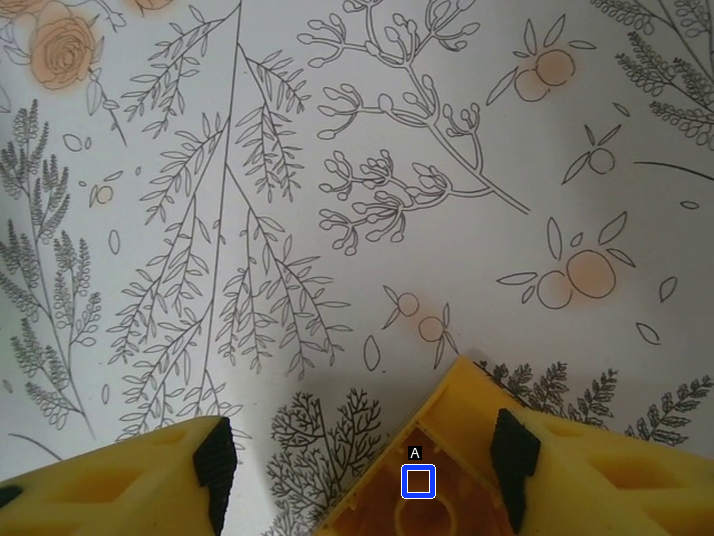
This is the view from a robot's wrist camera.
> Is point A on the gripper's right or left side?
Right.
